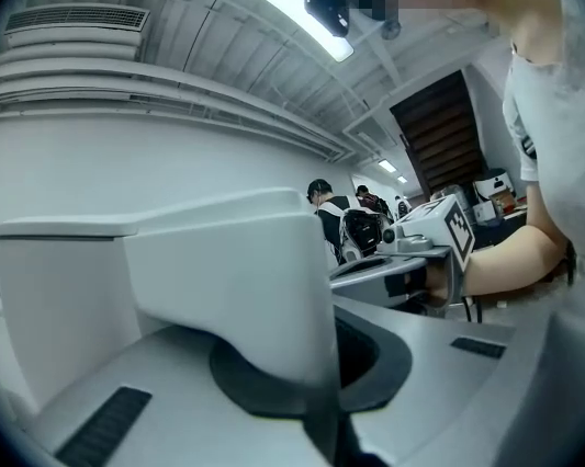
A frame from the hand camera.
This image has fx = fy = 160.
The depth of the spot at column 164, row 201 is 1089 millimeters.
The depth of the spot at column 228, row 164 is 1496 millimeters.
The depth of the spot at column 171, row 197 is 1128 millimeters.
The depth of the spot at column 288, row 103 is 1619 millimeters.
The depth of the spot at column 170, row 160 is 1154 millimeters.
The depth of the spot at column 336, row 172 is 2691 millimeters.
